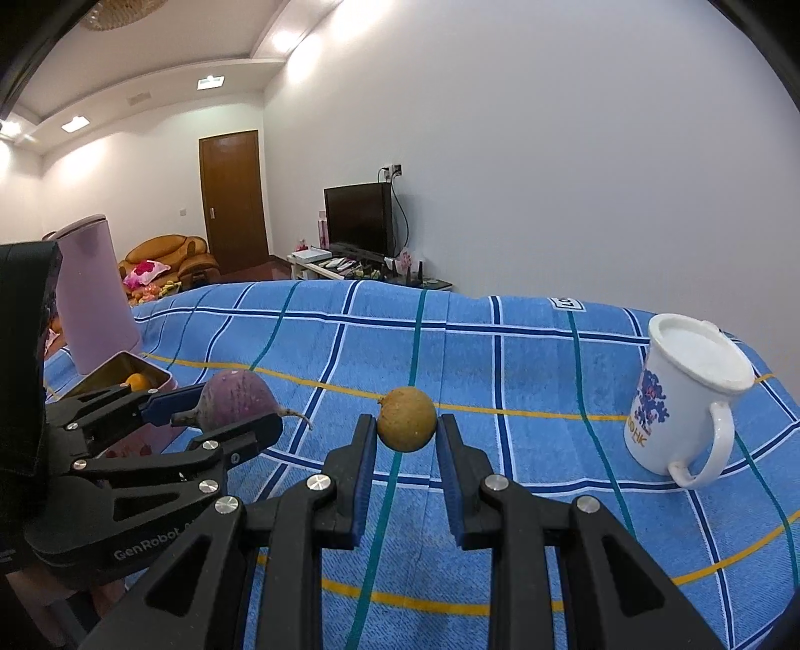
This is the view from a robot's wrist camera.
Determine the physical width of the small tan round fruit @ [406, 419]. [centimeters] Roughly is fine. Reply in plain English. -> I'd estimate 2 centimetres.
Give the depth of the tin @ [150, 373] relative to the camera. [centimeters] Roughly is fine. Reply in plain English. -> Somewhere near 24 centimetres.
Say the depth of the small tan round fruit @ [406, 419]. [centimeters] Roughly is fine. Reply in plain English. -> It's 11 centimetres away.
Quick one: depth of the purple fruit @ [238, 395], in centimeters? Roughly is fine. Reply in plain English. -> Depth: 14 centimetres.
